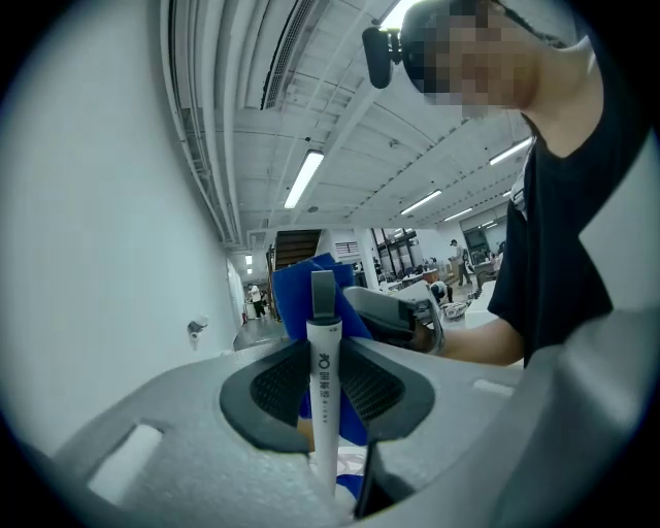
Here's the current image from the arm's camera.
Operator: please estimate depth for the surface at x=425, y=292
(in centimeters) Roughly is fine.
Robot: 17 cm
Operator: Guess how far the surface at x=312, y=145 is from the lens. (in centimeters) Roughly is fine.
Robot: 176 cm
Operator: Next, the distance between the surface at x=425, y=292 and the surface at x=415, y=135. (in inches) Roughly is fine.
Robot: 107 in
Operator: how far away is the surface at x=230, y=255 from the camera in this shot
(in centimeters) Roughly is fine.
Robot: 397 cm
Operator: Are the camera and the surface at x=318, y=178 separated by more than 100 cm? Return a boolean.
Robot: true
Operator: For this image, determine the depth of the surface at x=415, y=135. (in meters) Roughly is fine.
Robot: 1.73 m
